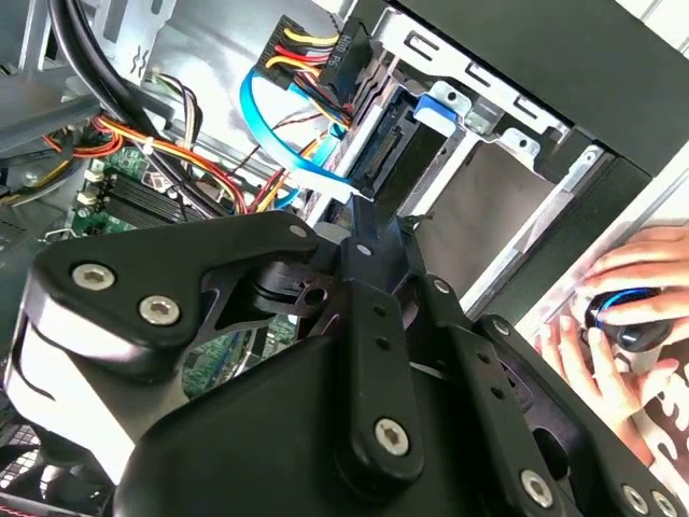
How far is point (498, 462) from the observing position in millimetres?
68

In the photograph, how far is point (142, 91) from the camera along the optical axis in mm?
304

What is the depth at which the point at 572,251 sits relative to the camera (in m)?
0.18

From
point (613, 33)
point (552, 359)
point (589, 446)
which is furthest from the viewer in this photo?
point (552, 359)

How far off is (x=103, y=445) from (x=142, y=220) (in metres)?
0.30

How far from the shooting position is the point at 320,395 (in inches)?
2.89

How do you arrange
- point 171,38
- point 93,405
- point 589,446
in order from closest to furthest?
point 93,405, point 589,446, point 171,38

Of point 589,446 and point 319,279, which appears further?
point 319,279

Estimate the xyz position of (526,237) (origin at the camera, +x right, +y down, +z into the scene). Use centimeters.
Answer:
(7.9, -0.8, 18.2)

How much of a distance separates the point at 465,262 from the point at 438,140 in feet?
0.34

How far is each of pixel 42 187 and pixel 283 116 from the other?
186 millimetres

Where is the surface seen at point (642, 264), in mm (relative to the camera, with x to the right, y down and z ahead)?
(248, 7, 350)

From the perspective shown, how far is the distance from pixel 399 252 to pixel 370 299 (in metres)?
0.05

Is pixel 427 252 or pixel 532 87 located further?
pixel 427 252

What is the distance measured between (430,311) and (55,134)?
28.0 cm

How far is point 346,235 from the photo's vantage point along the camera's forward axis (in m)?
0.13

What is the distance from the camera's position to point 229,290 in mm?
96

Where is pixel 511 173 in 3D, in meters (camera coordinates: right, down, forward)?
(0.097, -0.047, 0.244)

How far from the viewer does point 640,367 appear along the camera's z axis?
399 mm

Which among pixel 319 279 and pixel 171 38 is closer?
pixel 319 279

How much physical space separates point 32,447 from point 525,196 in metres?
0.39

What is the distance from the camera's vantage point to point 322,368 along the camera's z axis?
3.13 inches

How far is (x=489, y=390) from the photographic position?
0.271 ft
